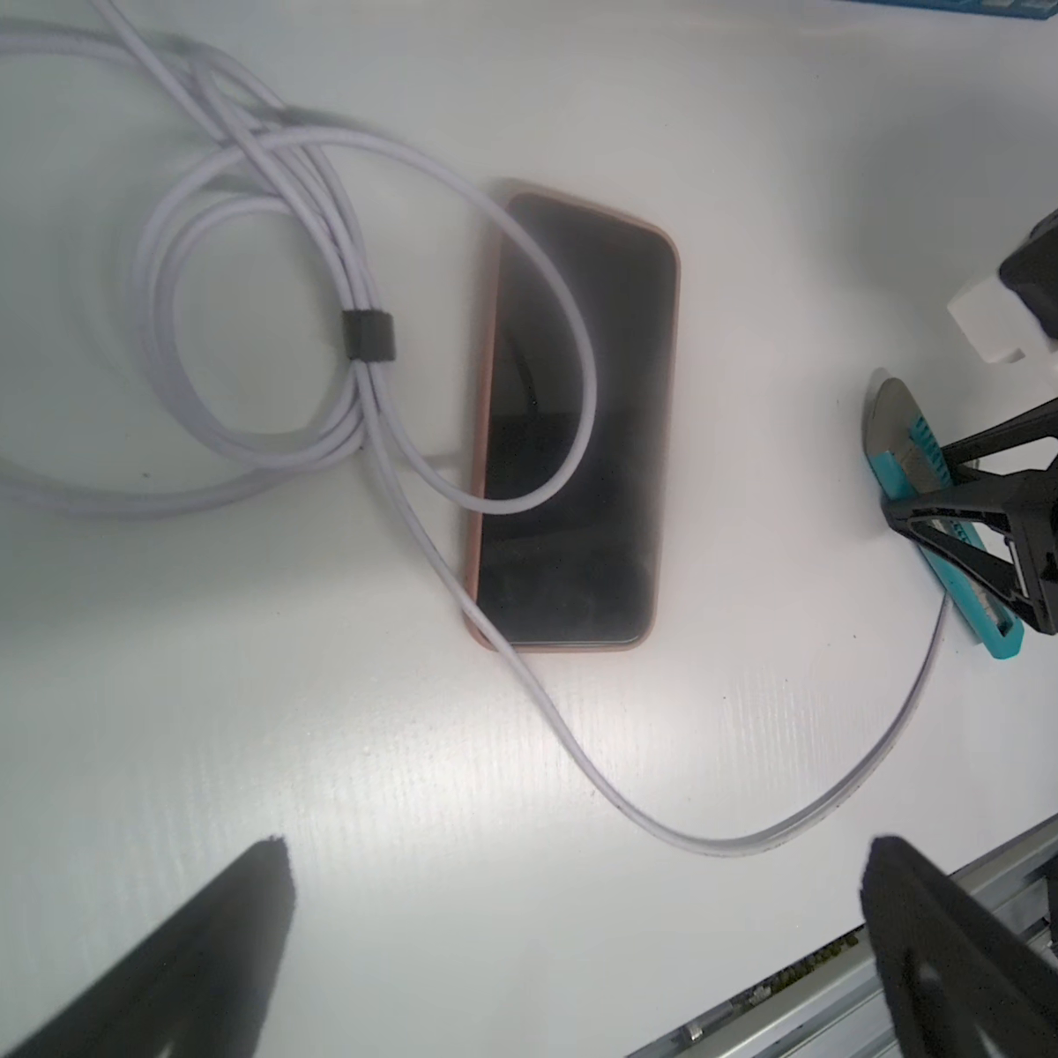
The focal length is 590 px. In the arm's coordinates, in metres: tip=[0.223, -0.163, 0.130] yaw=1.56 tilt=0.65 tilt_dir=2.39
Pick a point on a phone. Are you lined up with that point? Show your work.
Phone: at (562, 570)
Spot straight below the gripper: (418, 683)
Gap right in the picture ~ 0.048 m
Gap up in the picture ~ 0.035 m
Picture right, in the arm's axes = (cos(yaw), sin(yaw)) = (cos(1.56), sin(1.56)) = (0.011, 1.000)
Picture up, in the arm's axes = (-sin(yaw), cos(yaw)) = (-1.000, 0.011)
Move = gap right * picture right + gap up * picture up = 0.048 * (0.011, 1.000) + 0.035 * (-1.000, 0.011) = (-0.034, 0.048) m
Target = tip + move = (0.223, -0.163) + (-0.034, 0.048) = (0.189, -0.115) m
Length of the move = sqrt((-0.034)**2 + 0.048**2) = 0.059 m
Lined up (within 0.02 m)? 0.059 >= 0.02, so no
